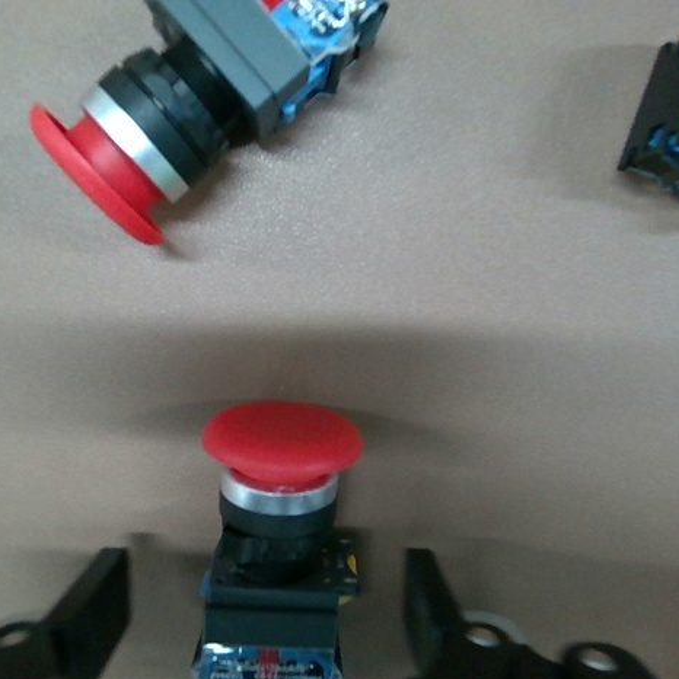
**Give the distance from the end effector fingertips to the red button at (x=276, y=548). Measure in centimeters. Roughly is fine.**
Close to 4 cm.

